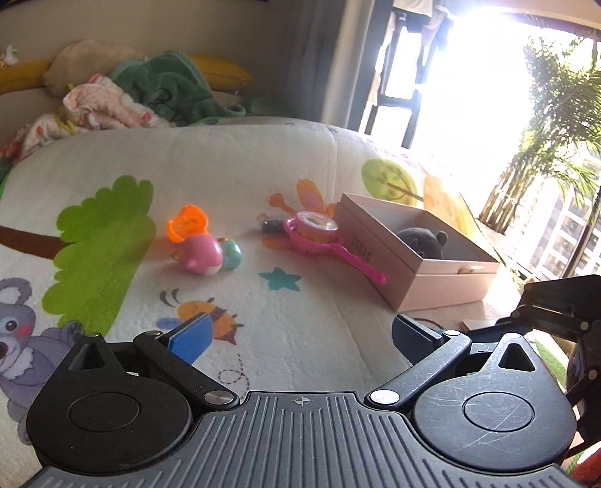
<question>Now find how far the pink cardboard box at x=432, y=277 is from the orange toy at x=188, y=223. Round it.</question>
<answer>Approximately 11 in.</answer>
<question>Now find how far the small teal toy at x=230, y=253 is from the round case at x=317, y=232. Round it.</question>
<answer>Approximately 4 in.</answer>
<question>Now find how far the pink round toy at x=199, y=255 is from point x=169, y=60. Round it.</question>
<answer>Approximately 35 in.</answer>
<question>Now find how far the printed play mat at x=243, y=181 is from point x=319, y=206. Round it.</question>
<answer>Approximately 5 in.</answer>
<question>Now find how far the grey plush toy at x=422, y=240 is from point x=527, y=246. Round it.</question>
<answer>Approximately 80 in.</answer>
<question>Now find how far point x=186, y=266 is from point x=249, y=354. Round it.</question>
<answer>Approximately 4 in.</answer>
